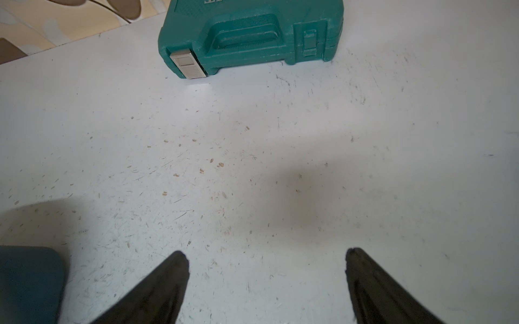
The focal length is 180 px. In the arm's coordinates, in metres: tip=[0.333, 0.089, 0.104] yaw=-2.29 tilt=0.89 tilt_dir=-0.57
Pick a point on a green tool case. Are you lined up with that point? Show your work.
Green tool case: at (215, 34)
Spot straight below the gripper: (286, 254)
Error right in the image: about -0.085 m
Error up in the image: about 0.259 m
Image right, in the arm's axes = (cos(yaw), sin(yaw)) = (cos(-2.29), sin(-2.29)) = (-0.659, -0.752)
Image up, in the arm's axes = (-sin(yaw), cos(yaw)) = (0.752, -0.659)
Move = error right * image right + error up * image up = -0.085 * (-0.659, -0.752) + 0.259 * (0.752, -0.659) = (0.251, -0.107) m
Target = tip + move = (0.333, 0.089) + (0.251, -0.107) = (0.584, -0.018) m
Length of the move = sqrt(0.251^2 + (-0.107)^2) = 0.273 m
Lined up (within 0.02 m)? 0.273 >= 0.02, so no
